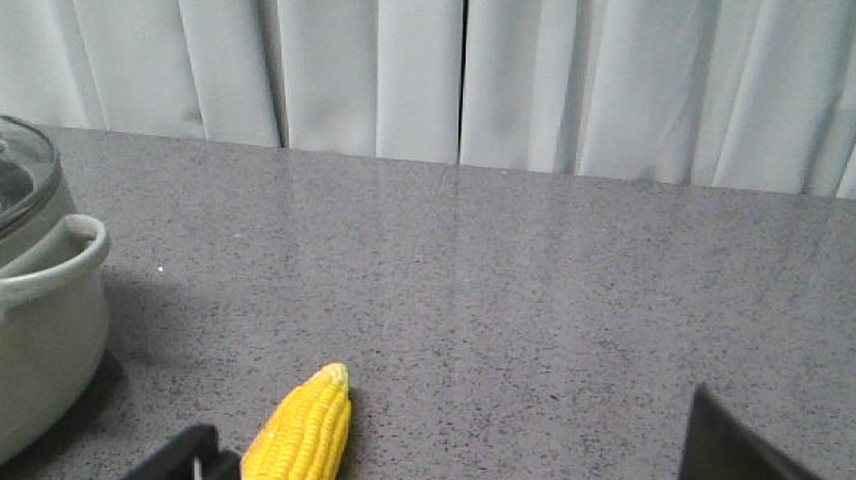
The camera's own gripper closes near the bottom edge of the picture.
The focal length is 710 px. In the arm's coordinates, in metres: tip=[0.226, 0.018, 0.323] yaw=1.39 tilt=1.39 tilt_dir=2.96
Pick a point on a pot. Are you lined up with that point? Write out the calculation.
Pot: at (45, 309)
Spot straight below the gripper: below the picture
Gap right in the picture ~ -0.210 m
Gap up in the picture ~ 0.226 m
Picture right, in the arm's axes = (cos(yaw), sin(yaw)) = (cos(1.39), sin(1.39)) = (0.180, 0.984)
Picture up, in the arm's axes = (-sin(yaw), cos(yaw)) = (-0.984, 0.180)
Move = gap right * picture right + gap up * picture up = -0.210 * (0.180, 0.984) + 0.226 * (-0.984, 0.180) = (-0.260, -0.166) m
New position = tip + move = (0.226, 0.018) + (-0.260, -0.166) = (-0.034, -0.148) m
Length of the move = sqrt((-0.260)**2 + (-0.166)**2) = 0.308 m
Lined up (within 0.02 m)? 0.308 >= 0.02, so no
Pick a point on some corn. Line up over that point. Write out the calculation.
Corn: at (290, 464)
Spot straight below the gripper: below the picture
Gap right in the picture ~ -0.078 m
Gap up in the picture ~ 0.166 m
Picture right, in the arm's axes = (cos(yaw), sin(yaw)) = (cos(1.39), sin(1.39)) = (0.180, 0.984)
Picture up, in the arm's axes = (-sin(yaw), cos(yaw)) = (-0.984, 0.180)
Move = gap right * picture right + gap up * picture up = -0.078 * (0.180, 0.984) + 0.166 * (-0.984, 0.180) = (-0.177, -0.047) m
New position = tip + move = (0.226, 0.018) + (-0.177, -0.047) = (0.049, -0.029) m
Length of the move = sqrt((-0.177)**2 + (-0.047)**2) = 0.183 m
Already lined up (within 0.02 m)? 0.183 >= 0.02, so no
